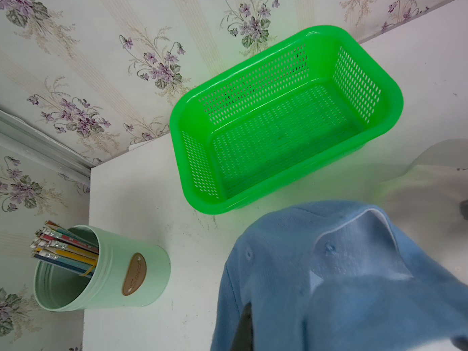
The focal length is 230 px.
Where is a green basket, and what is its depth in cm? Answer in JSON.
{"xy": [296, 106], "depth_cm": 50.1}
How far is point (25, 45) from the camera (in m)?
0.391
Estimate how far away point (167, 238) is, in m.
0.459
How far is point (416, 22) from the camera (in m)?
0.514
